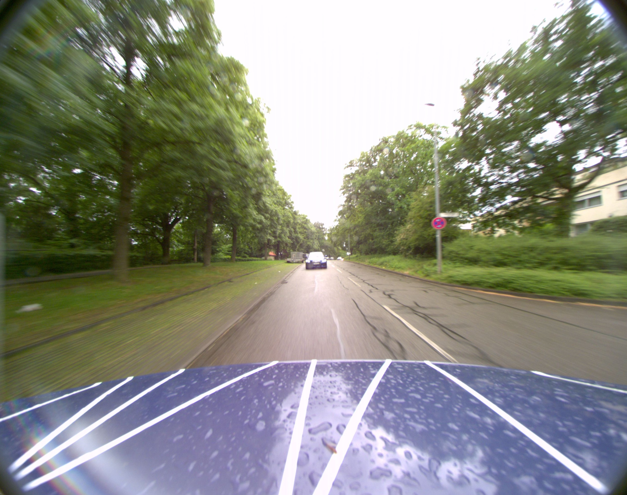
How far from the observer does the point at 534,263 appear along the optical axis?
846 cm

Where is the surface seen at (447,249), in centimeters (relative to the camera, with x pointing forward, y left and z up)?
(1209, -731, 3)

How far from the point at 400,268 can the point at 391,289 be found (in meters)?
7.20

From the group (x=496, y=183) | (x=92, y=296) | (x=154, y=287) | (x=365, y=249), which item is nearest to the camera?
(x=92, y=296)

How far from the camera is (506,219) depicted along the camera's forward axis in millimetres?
15395

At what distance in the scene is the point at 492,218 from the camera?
614 inches

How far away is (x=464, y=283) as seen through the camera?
874cm

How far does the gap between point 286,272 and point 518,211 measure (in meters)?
15.0

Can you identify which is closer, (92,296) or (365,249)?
(92,296)

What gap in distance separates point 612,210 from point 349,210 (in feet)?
82.1

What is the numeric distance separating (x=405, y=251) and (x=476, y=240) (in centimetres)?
909

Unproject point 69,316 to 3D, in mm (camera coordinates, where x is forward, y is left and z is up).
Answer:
(4826, 5378, -1465)

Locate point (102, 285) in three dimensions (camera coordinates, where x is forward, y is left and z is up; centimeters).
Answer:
(731, 703, -118)

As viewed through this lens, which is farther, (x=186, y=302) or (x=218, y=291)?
(x=218, y=291)

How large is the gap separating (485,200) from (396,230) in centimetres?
1097

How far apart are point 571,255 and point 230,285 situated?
13606 mm

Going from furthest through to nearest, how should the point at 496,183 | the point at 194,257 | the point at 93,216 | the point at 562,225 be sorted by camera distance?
1. the point at 194,257
2. the point at 93,216
3. the point at 496,183
4. the point at 562,225

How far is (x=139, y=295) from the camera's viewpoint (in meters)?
6.71

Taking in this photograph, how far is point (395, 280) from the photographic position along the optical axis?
11567mm

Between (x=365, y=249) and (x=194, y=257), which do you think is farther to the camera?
(x=365, y=249)

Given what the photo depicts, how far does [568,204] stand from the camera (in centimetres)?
1009

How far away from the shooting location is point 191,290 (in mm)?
8515

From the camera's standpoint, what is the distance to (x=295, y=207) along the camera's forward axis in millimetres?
48322
